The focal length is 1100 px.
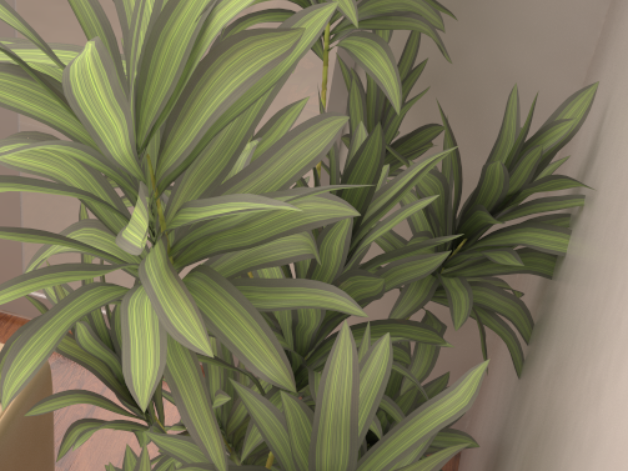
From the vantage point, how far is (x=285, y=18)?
2518 mm

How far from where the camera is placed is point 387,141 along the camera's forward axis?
2.73 metres

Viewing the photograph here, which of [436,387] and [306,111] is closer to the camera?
[436,387]

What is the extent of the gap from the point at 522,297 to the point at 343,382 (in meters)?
1.66

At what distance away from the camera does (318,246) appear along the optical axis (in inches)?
78.4

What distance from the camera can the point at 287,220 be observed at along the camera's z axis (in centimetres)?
160

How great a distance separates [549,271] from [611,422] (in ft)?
3.59

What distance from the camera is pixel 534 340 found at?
2.46 metres

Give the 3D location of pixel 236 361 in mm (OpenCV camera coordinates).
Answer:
(-263, 426, 3728)

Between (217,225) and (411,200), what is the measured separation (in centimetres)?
104

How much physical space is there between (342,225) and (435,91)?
126 cm

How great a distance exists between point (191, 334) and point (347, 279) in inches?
28.0

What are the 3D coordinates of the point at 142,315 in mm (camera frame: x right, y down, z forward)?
(-232, 108, 1497)

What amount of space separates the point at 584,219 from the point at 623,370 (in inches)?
32.4

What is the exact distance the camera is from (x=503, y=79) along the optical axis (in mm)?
3037

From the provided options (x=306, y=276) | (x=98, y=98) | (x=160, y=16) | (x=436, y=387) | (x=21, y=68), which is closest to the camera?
(x=98, y=98)

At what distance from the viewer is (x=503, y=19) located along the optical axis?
9.70 feet

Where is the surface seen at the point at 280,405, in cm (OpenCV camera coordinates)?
(-6, 31, 204)

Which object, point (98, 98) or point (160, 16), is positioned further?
point (160, 16)

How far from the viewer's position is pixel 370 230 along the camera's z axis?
2.12 m

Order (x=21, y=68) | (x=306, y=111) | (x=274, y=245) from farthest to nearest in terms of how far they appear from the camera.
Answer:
(x=306, y=111) > (x=274, y=245) > (x=21, y=68)

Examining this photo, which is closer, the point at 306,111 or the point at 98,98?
the point at 98,98

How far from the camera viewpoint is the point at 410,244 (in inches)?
89.2
